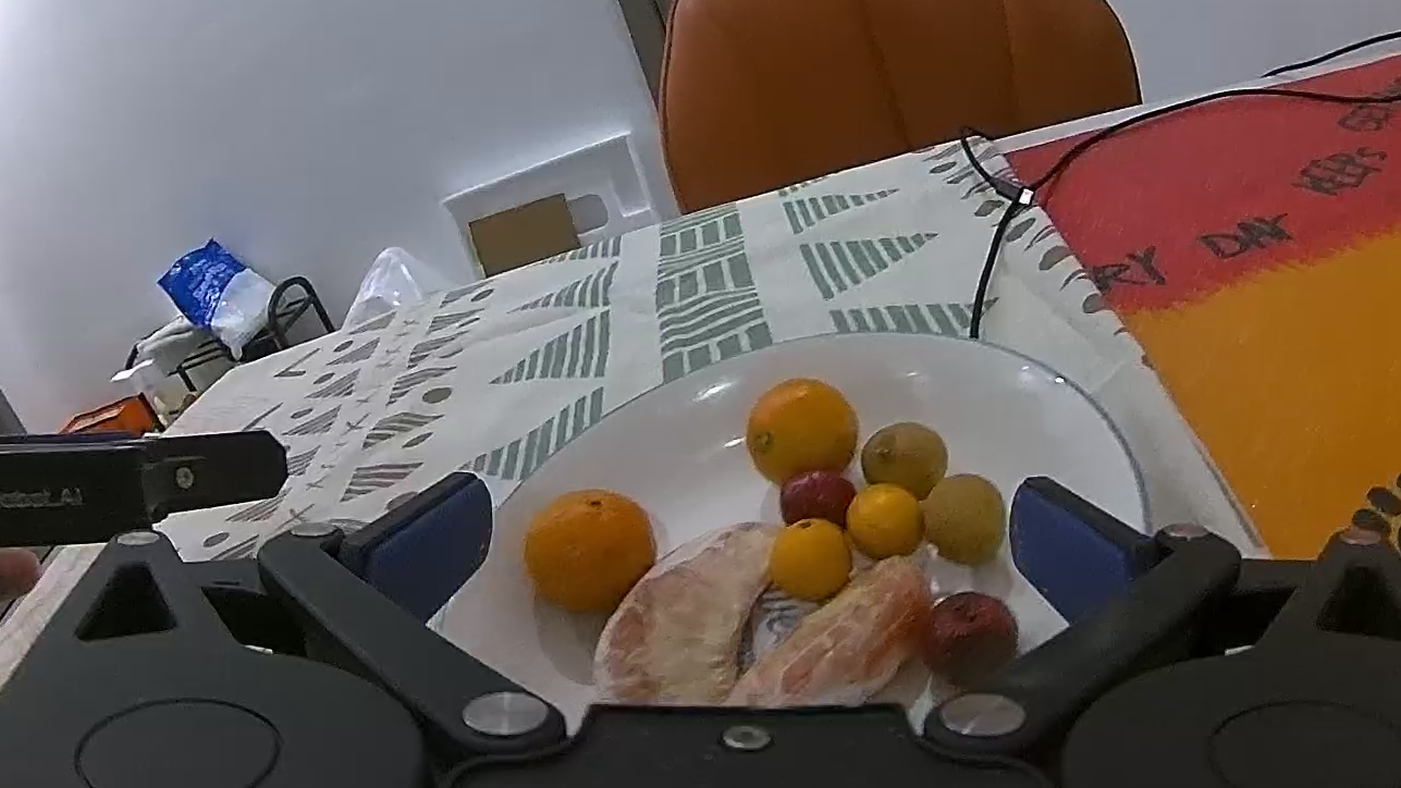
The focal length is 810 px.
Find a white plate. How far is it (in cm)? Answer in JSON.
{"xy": [1010, 420], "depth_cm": 24.3}
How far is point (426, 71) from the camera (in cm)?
167.6
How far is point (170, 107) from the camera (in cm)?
165.8
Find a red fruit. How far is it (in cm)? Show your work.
Location: (818, 493)
Opposite edges: (779, 496), (852, 499)
Span in pixels = √((852 - 779)² + (499 - 496)²) = 73 px
Actual span ≈ 2.3 cm
Depth = focal length × actual span / span in pixels = 810 × 2.3 / 73 = 25.5 cm
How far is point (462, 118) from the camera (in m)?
1.73
